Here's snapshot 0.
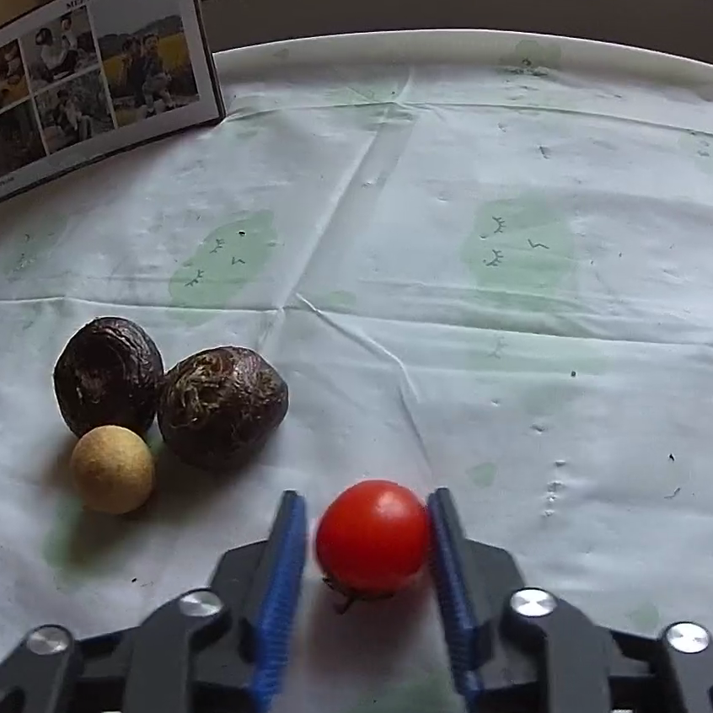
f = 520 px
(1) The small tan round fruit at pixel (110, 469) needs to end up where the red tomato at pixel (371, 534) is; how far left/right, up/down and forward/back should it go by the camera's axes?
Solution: Right: 7.2 cm / down: 0.7 cm / back: 2.6 cm
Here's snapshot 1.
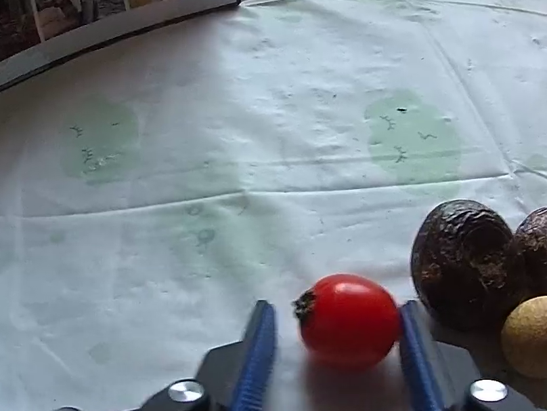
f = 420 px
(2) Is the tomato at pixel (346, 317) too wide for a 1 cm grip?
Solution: Yes
